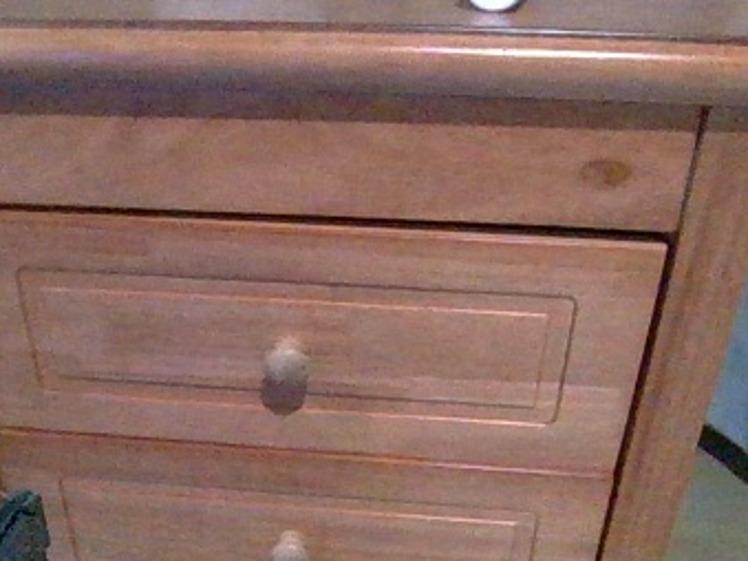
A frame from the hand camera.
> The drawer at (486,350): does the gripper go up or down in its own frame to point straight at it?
down
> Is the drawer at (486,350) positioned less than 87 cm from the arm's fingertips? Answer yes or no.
yes
